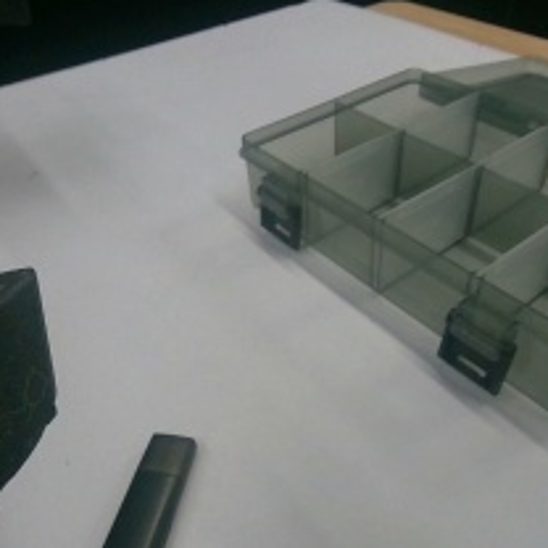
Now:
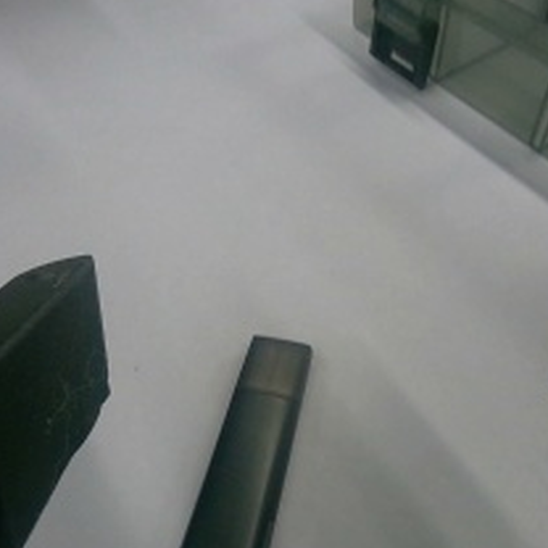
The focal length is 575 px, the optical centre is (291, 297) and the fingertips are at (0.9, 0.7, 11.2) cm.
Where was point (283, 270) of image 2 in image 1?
[181, 386]
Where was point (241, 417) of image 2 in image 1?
[137, 492]
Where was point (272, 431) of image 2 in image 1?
[161, 500]
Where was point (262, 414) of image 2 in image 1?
[154, 489]
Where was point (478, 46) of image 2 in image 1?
[328, 221]
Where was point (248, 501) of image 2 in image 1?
out of view
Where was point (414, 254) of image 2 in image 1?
[281, 371]
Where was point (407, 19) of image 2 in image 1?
[278, 204]
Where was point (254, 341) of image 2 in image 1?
[153, 437]
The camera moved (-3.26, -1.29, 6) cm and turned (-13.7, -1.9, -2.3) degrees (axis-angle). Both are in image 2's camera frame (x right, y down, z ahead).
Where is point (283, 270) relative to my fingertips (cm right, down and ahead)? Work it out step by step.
Same point in image 1: (181, 386)
Lens distortion: small
With the camera's turn undone = (181, 386) rotated by (13.7, 1.9, 2.3) degrees = (201, 244)
Parallax in x = 201 - 283 = -82 px
Pixels from centre = 201 - 291 = -90 px
Depth = (focal length × move right - pixels from centre × move ahead) / parallax = (575 × (-3.26) - (-90) × 6) / (-82) = (-1874.5 - (-540)) / (-82) = -1334.5 / (-82) = 16.3 cm
Right of the camera = (x - centre x) × depth / focal length = (283 - 291) × 16.3 / 575 = -0.2 cm
Down from the camera = (y - centre y) × depth / focal length = (270 - 297) × 16.3 / 575 = -0.8 cm
Offset = (right, down, depth) - fingertips = (-0.2, -0.8, 16.3) - (0.9, 0.7, 11.2) = (-1.1, -1.5, 5.1) cm
Between the fingers? no
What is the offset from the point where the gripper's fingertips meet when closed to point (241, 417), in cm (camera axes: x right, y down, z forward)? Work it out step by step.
Same point in image 1: (137, 492)
Lens distortion: small
With the camera's turn undone = (137, 492) rotated by (13.7, 1.9, 2.3) degrees = (160, 341)
Parallax in x = 160 - 241 = -81 px
Pixels from centre = 160 - 291 = -131 px
Depth = (focal length × move right - pixels from centre × move ahead) / parallax = (575 × (-3.26) - (-131) × 6) / (-81) = (-1874.5 - (-786)) / (-81) = -1088.5 / (-81) = 13.4 cm
Right of the camera = (x - centre x) × depth / focal length = (241 - 291) × 13.4 / 575 = -1.2 cm
Down from the camera = (y - centre y) × depth / focal length = (417 - 297) × 13.4 / 575 = 2.8 cm
Offset = (right, down, depth) - fingertips = (-1.2, 2.8, 13.4) - (0.9, 0.7, 11.2) = (-2.1, 2.1, 2.2) cm
Between the fingers? no
